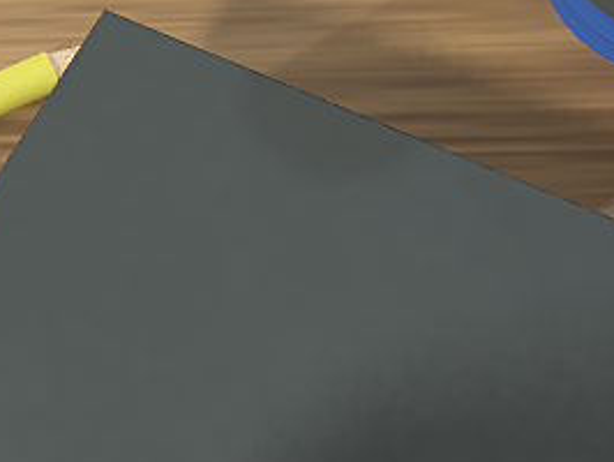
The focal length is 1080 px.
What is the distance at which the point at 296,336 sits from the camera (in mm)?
191

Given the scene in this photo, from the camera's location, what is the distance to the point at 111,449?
18.2 cm

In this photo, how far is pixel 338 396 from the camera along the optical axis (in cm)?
18.7

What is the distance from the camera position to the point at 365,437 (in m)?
0.184

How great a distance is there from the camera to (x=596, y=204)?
0.866 feet

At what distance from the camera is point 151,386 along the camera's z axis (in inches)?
7.36
